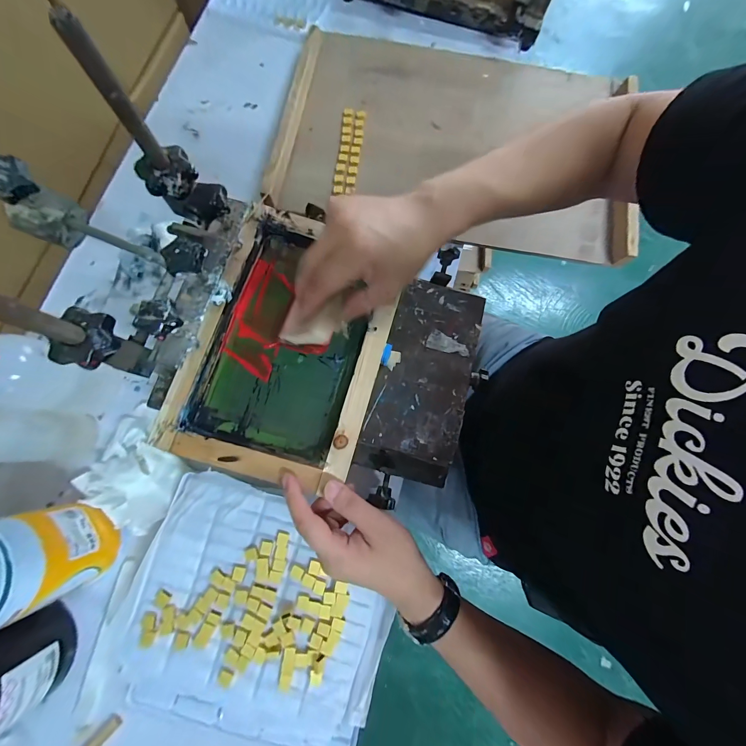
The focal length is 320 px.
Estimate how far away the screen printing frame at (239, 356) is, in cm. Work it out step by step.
Endpoints: (316, 222), (242, 476)
Real span ≈ 30.2 cm
Span in the image = sqrt((316 - 242)^2 + (476 - 222)^2) = 265 px
Distance from the camera = focal length * real span / span in the image = 320 * 30.2 / 265 = 36.5 cm
